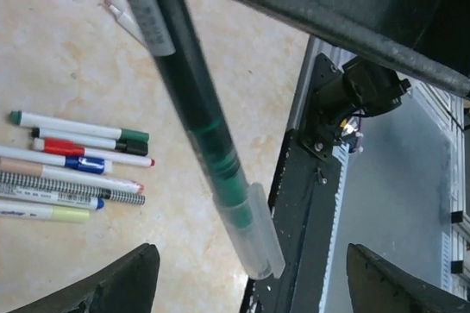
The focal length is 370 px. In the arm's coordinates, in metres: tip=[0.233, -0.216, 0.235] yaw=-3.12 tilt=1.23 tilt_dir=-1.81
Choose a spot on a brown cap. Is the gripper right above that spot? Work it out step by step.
Brown cap: at (12, 165)
Where the gripper would land: (95, 285)
Error right in the image ~ -0.078 m
Error up in the image ~ 0.092 m
Image right, in the arm's axes = (cos(yaw), sin(yaw)) = (cos(-3.12), sin(-3.12)) = (-1.000, -0.022)
Image up, in the arm's axes = (-sin(yaw), cos(yaw)) = (0.022, -1.000)
Move = error right * image right + error up * image up = -0.078 * (-1.000, -0.022) + 0.092 * (0.022, -1.000) = (0.080, -0.090) m
Goal = tip + move = (0.233, -0.216) + (0.080, -0.090) = (0.313, -0.306) m
Distance to move = sqrt(0.080**2 + (-0.090)**2) = 0.120 m
Lined up (within 0.02 m)? 0.120 >= 0.02, so no
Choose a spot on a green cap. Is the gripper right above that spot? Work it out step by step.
Green cap: at (129, 134)
Where the gripper would land: (95, 285)
Error right in the image ~ 0.015 m
Error up in the image ~ 0.151 m
Image right, in the arm's axes = (cos(yaw), sin(yaw)) = (cos(-3.12), sin(-3.12)) = (-1.000, -0.022)
Image up, in the arm's axes = (-sin(yaw), cos(yaw)) = (0.022, -1.000)
Move = error right * image right + error up * image up = 0.015 * (-1.000, -0.022) + 0.151 * (0.022, -1.000) = (-0.012, -0.151) m
Goal = tip + move = (0.233, -0.216) + (-0.012, -0.151) = (0.221, -0.367) m
Distance to move = sqrt((-0.012)**2 + (-0.151)**2) = 0.151 m
Lined up (within 0.02 m)? 0.151 >= 0.02, so no
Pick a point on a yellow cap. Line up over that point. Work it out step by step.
Yellow cap: at (68, 215)
Where the gripper would land: (95, 285)
Error right in the image ~ -0.031 m
Error up in the image ~ 0.059 m
Image right, in the arm's axes = (cos(yaw), sin(yaw)) = (cos(-3.12), sin(-3.12)) = (-1.000, -0.022)
Image up, in the arm's axes = (-sin(yaw), cos(yaw)) = (0.022, -1.000)
Move = error right * image right + error up * image up = -0.031 * (-1.000, -0.022) + 0.059 * (0.022, -1.000) = (0.032, -0.058) m
Goal = tip + move = (0.233, -0.216) + (0.032, -0.058) = (0.265, -0.274) m
Distance to move = sqrt(0.032**2 + (-0.058)**2) = 0.066 m
Lined up before moving (within 0.02 m)? 0.066 >= 0.02, so no
